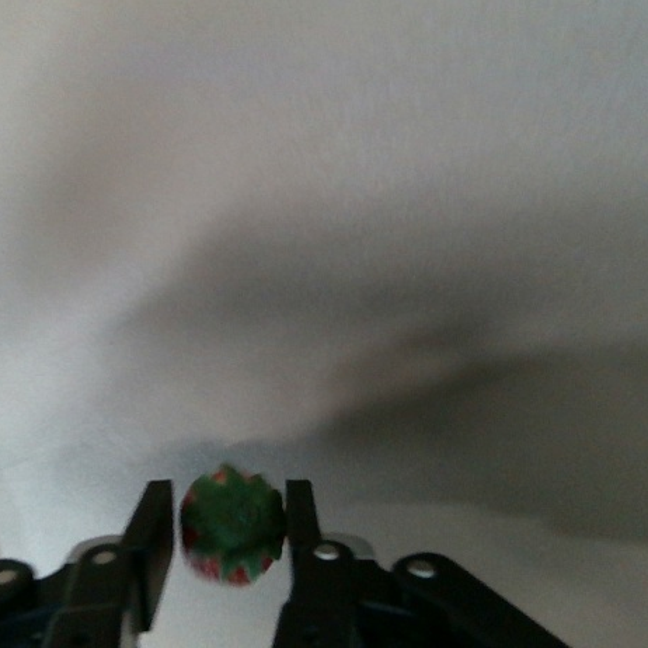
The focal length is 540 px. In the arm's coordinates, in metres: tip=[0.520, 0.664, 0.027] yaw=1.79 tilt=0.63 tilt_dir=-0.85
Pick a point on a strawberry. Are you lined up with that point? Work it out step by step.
Strawberry: at (229, 526)
Where the gripper would land if it went straight down: (228, 511)
Gap right in the image ≈ 0.012 m
Gap up in the image ≈ 0.014 m, after correcting for the viewing angle (in raw pixels, the point is below the landing spot)
Image right, in the arm's axes = (cos(yaw), sin(yaw)) = (cos(1.79), sin(1.79)) = (-0.217, 0.976)
Image up, in the arm's axes = (-sin(yaw), cos(yaw)) = (-0.976, -0.217)
Move = gap right · image right + gap up · image up = 0.012 · (-0.217, 0.976) + 0.014 · (-0.976, -0.217) = (-0.016, 0.009) m
New position = tip + move = (0.520, 0.664) + (-0.016, 0.009) = (0.504, 0.673) m
Length of the move = √((-0.016)² + 0.009²) = 0.018 m
Lined up (within 0.02 m)? 0.018 < 0.02, so yes
